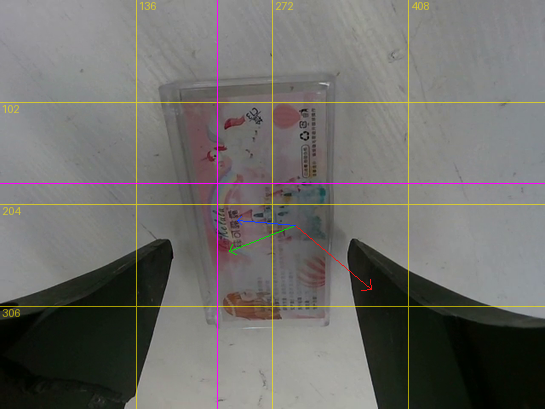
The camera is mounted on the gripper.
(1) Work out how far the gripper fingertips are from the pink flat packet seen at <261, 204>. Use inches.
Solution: 0.9 inches
